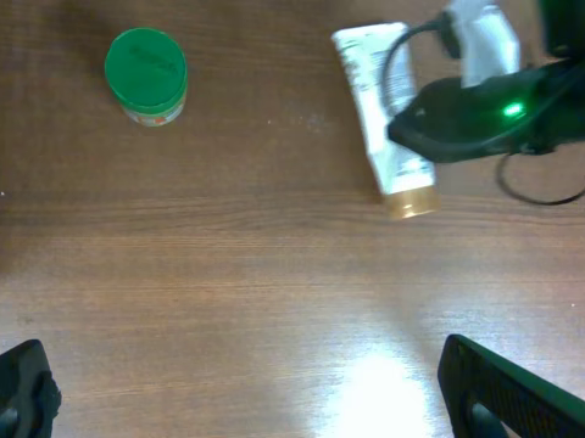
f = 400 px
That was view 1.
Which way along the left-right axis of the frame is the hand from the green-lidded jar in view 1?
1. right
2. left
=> 1.
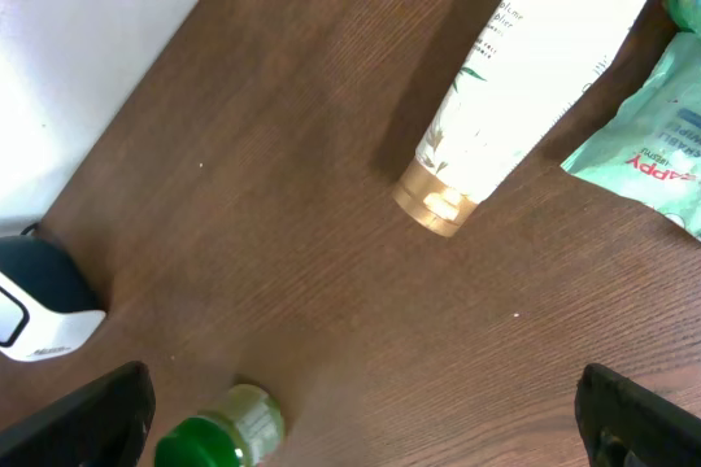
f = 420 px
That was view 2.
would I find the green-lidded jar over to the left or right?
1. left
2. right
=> 1.
